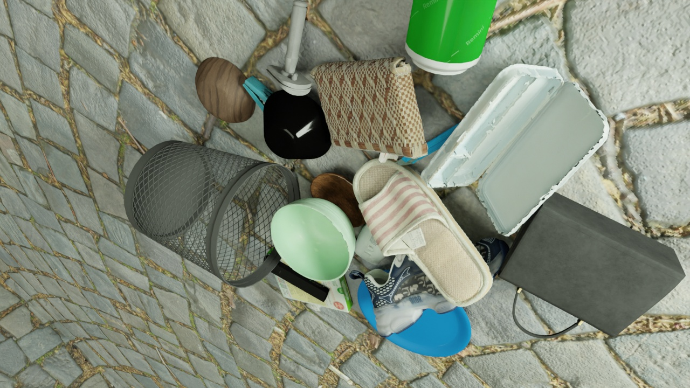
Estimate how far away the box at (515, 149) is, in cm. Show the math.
Opposite edges: (576, 84), (481, 203)
Real span ≈ 18.3 cm
Apparent span = √((576 - 481)² + (203 - 84)²) = 152 px
Focal length ≈ 490 px
Distance = focal length × real span / apparent span = 490 × 18.3 / 152 = 59.0 cm
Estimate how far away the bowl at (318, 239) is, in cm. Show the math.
Opposite edges: (271, 239), (355, 239)
Real span ≈ 14.2 cm
Apparent span = 355 - 271 = 84 px
Distance = focal length × real span / apparent span = 490 × 14.2 / 84 = 82.8 cm
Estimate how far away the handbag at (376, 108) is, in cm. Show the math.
Opposite edges: (311, 71), (426, 154)
Real span ≈ 19.0 cm
Apparent span = √((426 - 311)² + (154 - 71)²) = 142 px
Distance = focal length × real span / apparent span = 490 × 19.0 / 142 = 65.6 cm
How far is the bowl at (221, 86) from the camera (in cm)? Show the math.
Opposite edges: (225, 59), (226, 122)
Real span ≈ 10.4 cm
Apparent span = √((226 - 225)² + (122 - 59)²) = 63 px
Distance = focal length × real span / apparent span = 490 × 10.4 / 63 = 80.9 cm
